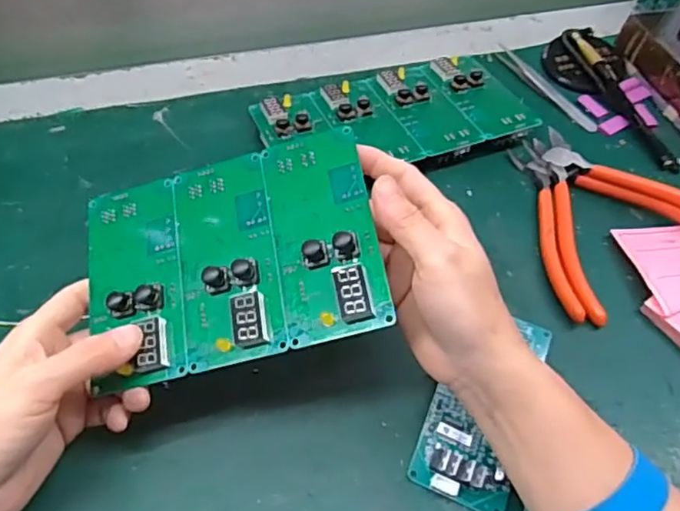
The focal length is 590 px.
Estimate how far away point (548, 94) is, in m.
0.489
